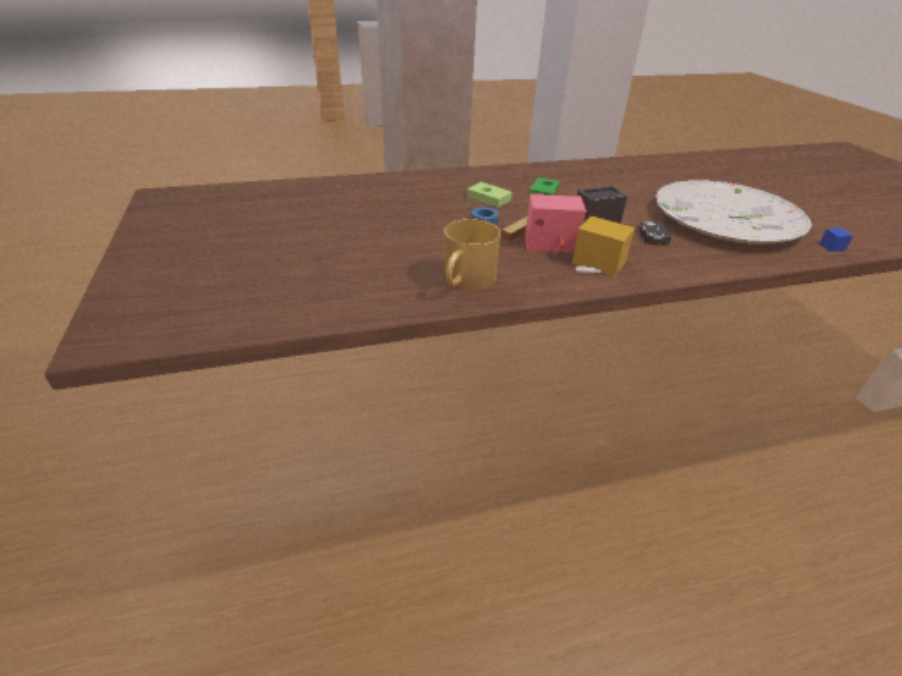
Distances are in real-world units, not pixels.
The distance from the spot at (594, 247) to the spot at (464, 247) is 22.8 centimetres.
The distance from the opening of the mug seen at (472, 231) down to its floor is 7.4 centimetres.
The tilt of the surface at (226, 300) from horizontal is 0 deg.
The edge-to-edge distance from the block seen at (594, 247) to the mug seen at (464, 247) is 13.9 centimetres.
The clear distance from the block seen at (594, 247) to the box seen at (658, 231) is 8.5 centimetres.
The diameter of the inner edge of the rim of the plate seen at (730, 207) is 27.4 centimetres.
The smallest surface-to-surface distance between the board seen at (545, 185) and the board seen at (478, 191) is 5.4 centimetres.
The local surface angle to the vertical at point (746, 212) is 88 deg.
